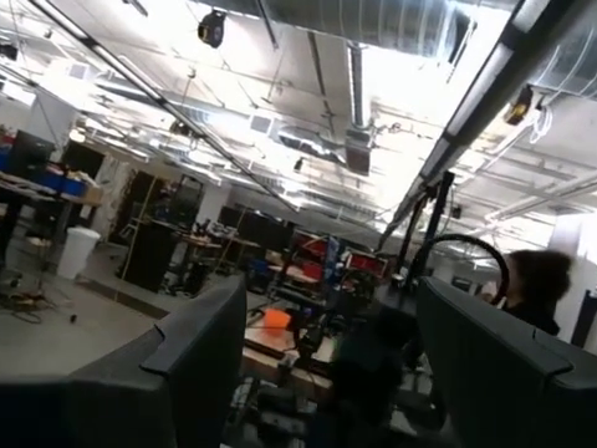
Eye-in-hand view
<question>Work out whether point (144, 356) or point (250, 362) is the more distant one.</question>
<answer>point (250, 362)</answer>
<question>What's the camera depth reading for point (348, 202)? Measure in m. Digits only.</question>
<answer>6.06</answer>
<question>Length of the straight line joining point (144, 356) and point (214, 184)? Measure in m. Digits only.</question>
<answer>6.31</answer>
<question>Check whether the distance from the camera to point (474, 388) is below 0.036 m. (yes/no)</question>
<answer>no</answer>
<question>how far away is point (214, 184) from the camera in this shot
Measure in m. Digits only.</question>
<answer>6.21</answer>
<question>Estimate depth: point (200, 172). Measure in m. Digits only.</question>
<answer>6.18</answer>
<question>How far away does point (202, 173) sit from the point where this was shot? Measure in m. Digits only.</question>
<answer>6.19</answer>
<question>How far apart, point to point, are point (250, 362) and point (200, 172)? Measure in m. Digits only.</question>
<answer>4.86</answer>
